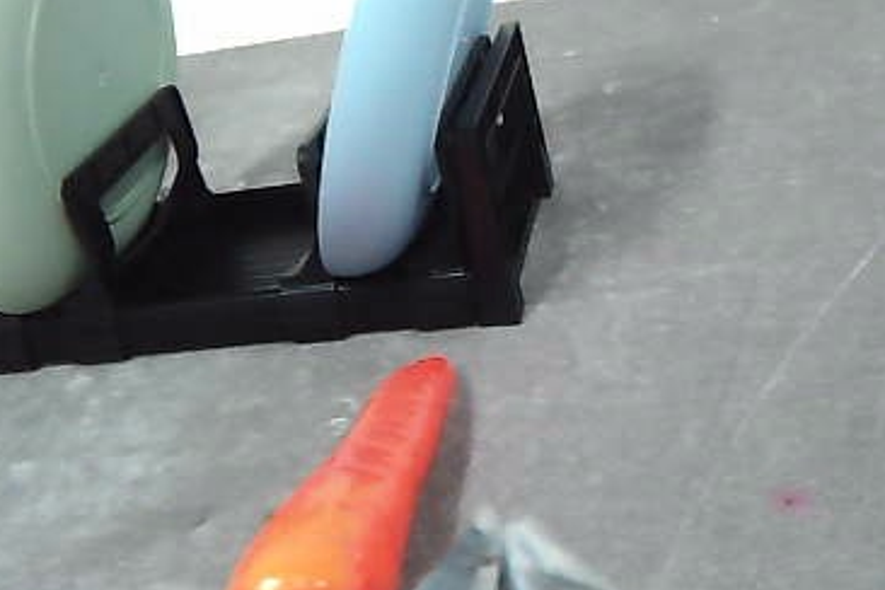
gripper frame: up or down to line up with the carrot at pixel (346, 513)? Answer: The gripper should go down.
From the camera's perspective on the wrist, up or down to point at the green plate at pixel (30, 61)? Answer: Up, in the image.
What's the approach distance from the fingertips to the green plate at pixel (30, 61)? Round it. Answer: Close to 11in.
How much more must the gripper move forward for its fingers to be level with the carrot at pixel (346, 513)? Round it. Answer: 5in along the approach axis.
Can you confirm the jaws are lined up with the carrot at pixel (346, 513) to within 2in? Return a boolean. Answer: False
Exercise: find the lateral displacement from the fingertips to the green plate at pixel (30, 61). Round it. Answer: It's 7in to the left.
